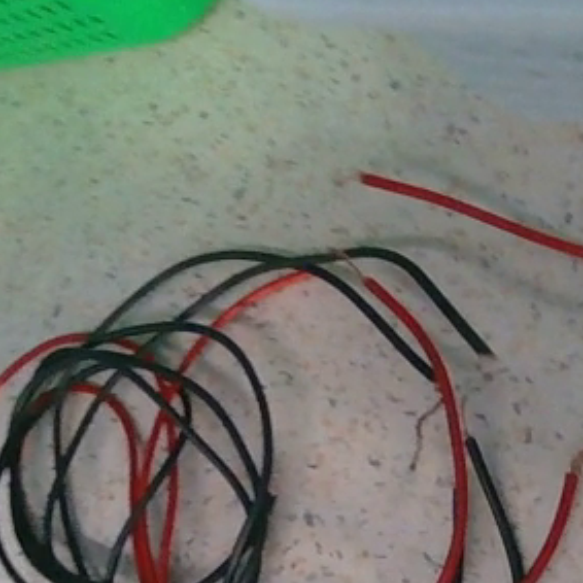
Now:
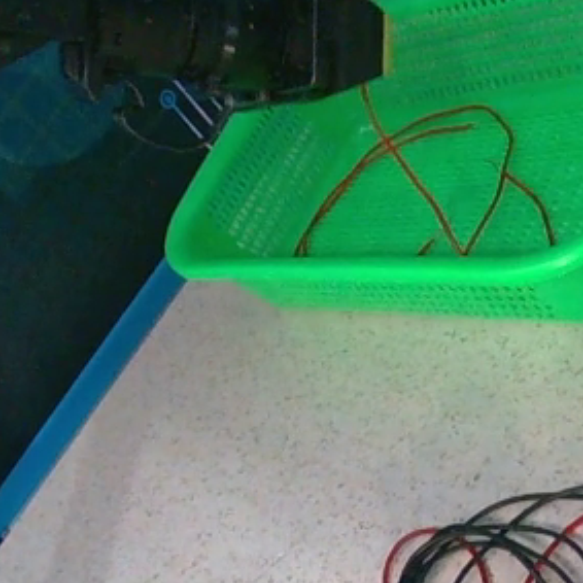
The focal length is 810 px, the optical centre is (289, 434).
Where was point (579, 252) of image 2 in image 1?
out of view
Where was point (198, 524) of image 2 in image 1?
out of view
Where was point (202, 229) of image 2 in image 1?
out of view
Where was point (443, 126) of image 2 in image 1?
out of view
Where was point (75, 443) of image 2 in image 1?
out of view
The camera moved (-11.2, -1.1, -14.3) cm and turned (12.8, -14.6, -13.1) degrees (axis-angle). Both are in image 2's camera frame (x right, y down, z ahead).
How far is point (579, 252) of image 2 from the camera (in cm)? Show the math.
Same point in image 1: out of view, so can't triangulate
Depth by eye ≈ 38.2 cm
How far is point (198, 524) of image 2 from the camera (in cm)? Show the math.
Same point in image 1: out of view, so can't triangulate
Depth by eye ≈ 58.3 cm
